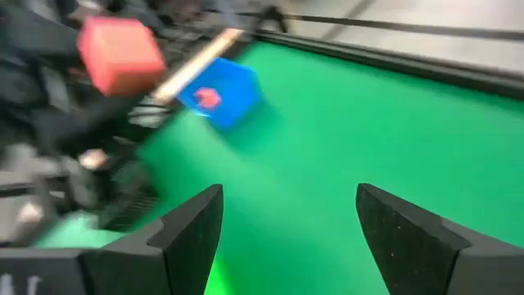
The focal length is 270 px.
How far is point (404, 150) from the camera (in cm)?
28.4
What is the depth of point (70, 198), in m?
0.205
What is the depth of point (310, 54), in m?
0.489
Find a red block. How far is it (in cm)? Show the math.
Position in the image: (120, 54)
Edges: (86, 66), (154, 39)
Size in pixels = √((154 − 86)² + (66 − 39)²) = 73 px
Real size ≈ 4.6 cm
Distance = focal length × real size / size in pixels = 270 × 4.6 / 73 = 17.0 cm
